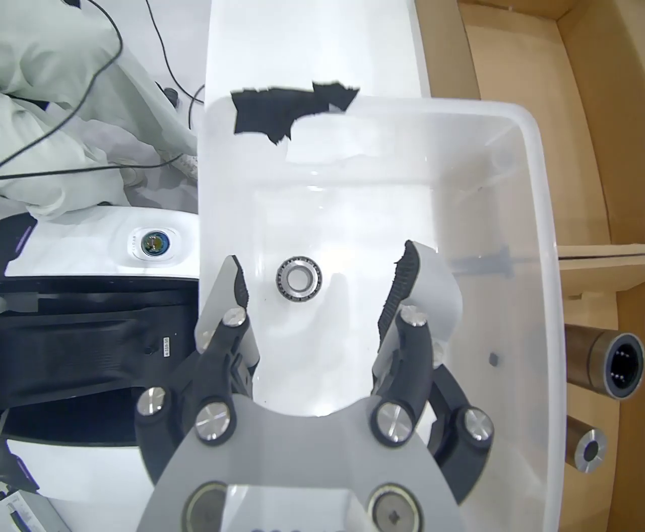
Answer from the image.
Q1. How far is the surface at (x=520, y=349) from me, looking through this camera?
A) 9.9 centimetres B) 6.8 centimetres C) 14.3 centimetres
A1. C

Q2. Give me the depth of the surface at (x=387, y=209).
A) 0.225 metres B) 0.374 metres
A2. A

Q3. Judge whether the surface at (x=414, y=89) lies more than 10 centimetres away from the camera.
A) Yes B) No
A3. A

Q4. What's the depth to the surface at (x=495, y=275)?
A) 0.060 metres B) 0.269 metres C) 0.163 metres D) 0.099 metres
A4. C

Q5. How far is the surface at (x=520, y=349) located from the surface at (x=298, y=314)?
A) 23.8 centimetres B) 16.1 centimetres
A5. B

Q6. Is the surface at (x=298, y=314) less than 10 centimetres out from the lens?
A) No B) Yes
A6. A

